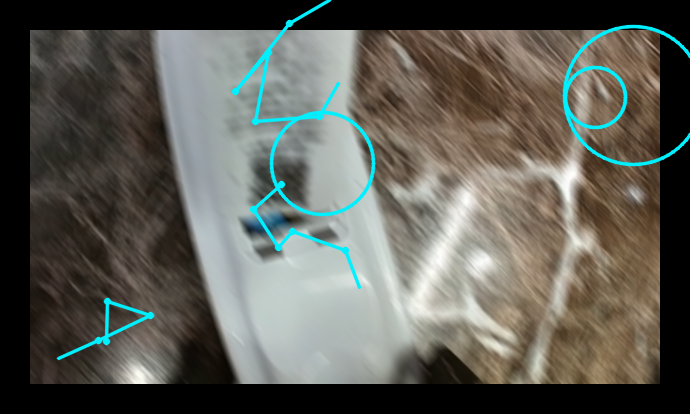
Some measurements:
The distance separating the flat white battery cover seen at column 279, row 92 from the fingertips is 7.7 centimetres.
